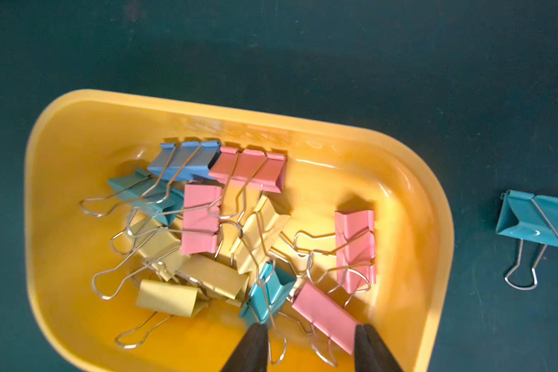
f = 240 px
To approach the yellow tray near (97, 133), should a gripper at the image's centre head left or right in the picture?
Left.

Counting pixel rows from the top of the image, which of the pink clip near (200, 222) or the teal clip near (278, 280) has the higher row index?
The teal clip.

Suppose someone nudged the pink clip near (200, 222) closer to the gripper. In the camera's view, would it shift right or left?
Right.

